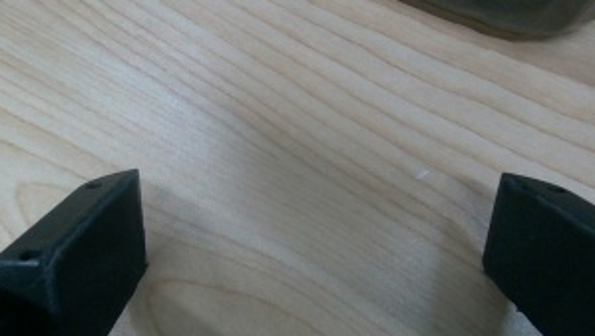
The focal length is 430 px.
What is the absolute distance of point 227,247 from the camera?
102 millimetres

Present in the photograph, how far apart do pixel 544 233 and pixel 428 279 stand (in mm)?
31

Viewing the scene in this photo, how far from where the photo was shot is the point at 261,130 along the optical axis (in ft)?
0.387

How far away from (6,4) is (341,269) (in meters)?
0.137

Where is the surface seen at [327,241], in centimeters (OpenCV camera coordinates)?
(0.7, 1.8, 10.4)

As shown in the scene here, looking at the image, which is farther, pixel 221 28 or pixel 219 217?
pixel 221 28

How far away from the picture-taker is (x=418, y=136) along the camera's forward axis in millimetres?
119

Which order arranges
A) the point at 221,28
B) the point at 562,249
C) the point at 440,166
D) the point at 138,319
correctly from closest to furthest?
the point at 562,249
the point at 138,319
the point at 440,166
the point at 221,28

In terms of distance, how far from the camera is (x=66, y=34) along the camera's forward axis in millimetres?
132

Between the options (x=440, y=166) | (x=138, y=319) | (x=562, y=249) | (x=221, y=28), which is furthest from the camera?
(x=221, y=28)

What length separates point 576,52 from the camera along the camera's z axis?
0.137 meters

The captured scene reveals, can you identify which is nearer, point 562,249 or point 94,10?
point 562,249

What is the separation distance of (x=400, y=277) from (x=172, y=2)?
11.0 cm

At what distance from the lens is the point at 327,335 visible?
0.305 feet

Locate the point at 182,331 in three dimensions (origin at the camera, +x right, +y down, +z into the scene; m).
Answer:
(-0.025, 0.035, 0.092)

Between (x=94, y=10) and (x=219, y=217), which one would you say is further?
(x=94, y=10)

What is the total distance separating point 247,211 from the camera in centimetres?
10.6

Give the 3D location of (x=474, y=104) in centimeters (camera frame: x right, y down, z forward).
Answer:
(5.0, -1.8, 12.5)

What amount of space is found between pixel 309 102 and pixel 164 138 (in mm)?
41

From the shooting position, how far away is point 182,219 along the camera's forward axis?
104 mm

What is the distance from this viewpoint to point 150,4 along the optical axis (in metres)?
0.140

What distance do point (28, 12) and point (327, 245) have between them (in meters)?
0.122
